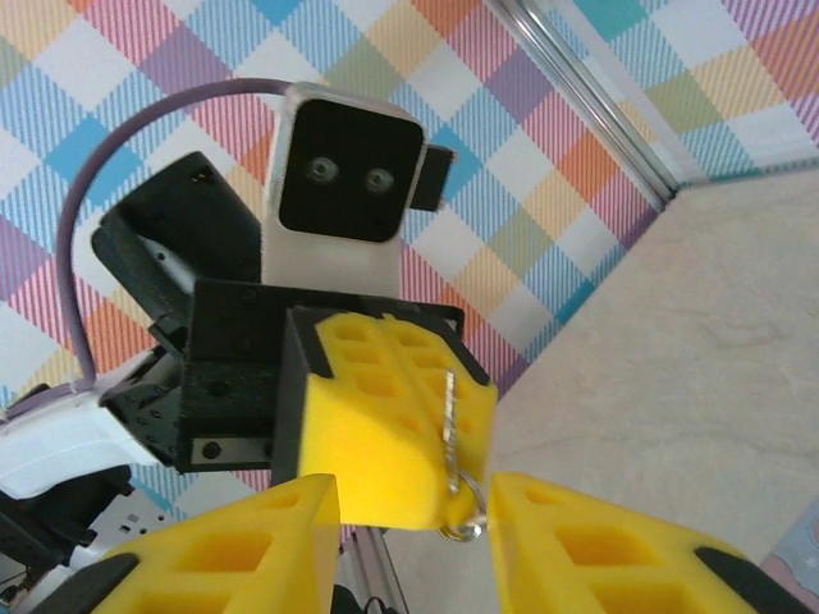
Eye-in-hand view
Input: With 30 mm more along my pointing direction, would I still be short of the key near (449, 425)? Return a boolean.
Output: False
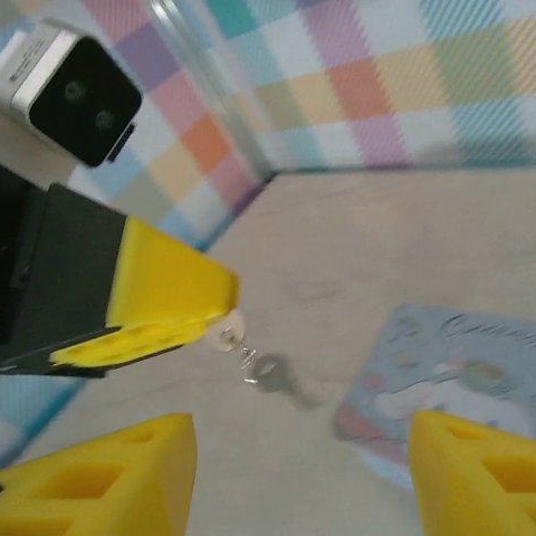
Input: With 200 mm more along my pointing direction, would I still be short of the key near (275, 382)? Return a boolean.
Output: True
